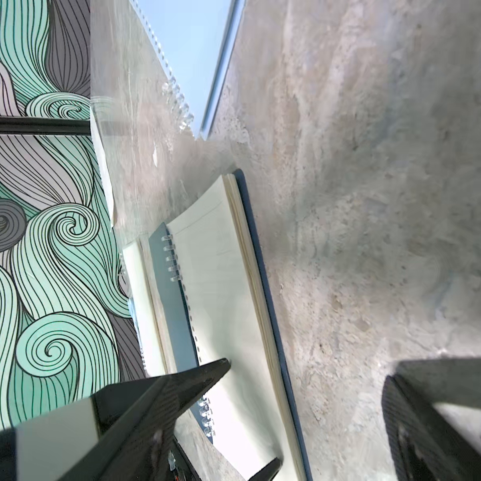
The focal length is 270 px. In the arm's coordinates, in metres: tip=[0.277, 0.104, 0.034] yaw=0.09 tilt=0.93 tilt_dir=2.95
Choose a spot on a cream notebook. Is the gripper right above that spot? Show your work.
Cream notebook: pixel (253, 428)
Where the gripper would land: (334, 354)
Offset right in the image ≈ -0.066 m
Offset up in the image ≈ -0.092 m
Image right, in the arm's axes = (cos(yaw), sin(yaw)) = (cos(0.09), sin(0.09)) = (0.996, 0.090)
Image up, in the arm's axes = (-sin(yaw), cos(yaw)) = (-0.090, 0.996)
Move = offset right × image right + offset up × image up = -0.066 × (0.996, 0.090) + (-0.092) × (-0.090, 0.996) = (-0.057, -0.098) m
Goal = tip + move = (0.277, 0.104) + (-0.057, -0.098) = (0.220, 0.006) m
Length of the move = √((-0.057)² + (-0.098)²) = 0.113 m
Lined up (within 0.02 m)? 0.113 ≥ 0.02, so no
